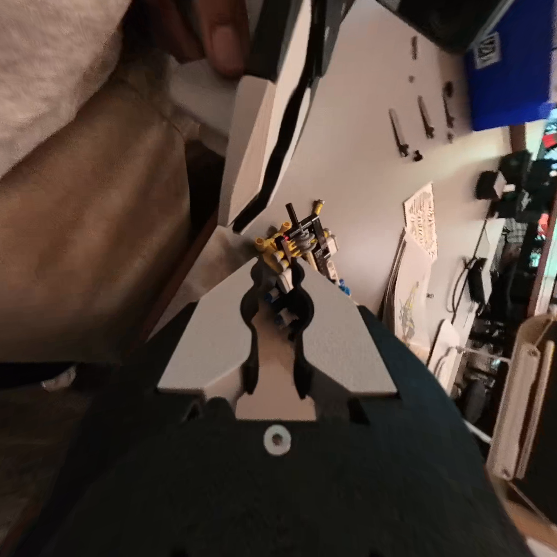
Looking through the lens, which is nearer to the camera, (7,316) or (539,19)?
(7,316)

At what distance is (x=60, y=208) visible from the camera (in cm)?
14.7

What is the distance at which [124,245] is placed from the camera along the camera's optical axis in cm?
17.5

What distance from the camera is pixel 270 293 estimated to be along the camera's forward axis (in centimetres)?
19.5

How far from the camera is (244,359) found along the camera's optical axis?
71 millimetres

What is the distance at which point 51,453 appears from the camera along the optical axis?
2.267ft

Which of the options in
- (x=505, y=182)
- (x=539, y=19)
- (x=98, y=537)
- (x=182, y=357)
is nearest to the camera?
(x=98, y=537)

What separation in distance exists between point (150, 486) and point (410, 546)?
1.79 inches

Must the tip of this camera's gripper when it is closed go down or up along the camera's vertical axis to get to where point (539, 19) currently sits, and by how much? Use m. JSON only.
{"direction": "up", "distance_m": 0.350}

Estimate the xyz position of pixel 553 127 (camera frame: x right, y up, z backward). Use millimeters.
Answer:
(2956, 1626, -2516)

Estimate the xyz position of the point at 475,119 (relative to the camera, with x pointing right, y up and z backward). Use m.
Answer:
(0.388, 0.314, -0.460)

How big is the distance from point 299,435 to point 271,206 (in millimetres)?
184

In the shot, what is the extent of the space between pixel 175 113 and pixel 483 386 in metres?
2.774

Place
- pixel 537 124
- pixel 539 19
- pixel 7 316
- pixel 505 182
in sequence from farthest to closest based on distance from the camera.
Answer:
1. pixel 537 124
2. pixel 505 182
3. pixel 539 19
4. pixel 7 316

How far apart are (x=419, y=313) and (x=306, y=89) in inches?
14.86

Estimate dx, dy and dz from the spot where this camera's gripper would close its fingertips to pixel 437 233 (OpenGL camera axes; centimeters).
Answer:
(29.4, 6.8, -28.1)

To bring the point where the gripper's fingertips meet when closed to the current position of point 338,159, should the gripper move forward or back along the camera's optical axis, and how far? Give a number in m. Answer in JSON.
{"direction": "forward", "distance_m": 0.098}

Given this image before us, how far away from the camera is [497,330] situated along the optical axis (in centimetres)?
240.5

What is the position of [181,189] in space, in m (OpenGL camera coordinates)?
(-0.080, 0.073, -0.192)

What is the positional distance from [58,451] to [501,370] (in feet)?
7.400

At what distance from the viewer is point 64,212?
14.9 centimetres

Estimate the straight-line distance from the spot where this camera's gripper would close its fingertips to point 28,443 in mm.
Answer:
995

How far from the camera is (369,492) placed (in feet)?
0.140

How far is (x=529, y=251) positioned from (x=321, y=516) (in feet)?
7.603

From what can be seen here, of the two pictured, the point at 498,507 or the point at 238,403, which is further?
the point at 238,403

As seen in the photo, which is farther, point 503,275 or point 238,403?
point 503,275

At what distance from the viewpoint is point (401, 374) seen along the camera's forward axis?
0.068 m
